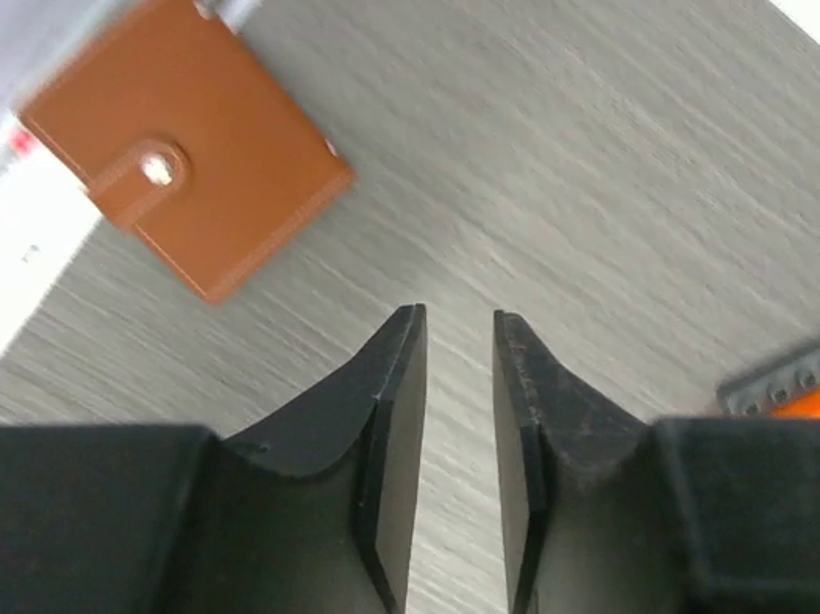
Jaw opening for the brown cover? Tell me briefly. Measured across, the brown cover comes to 10.5 centimetres.
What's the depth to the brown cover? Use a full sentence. The camera's distance to the brown cover comes out to 26.0 centimetres.
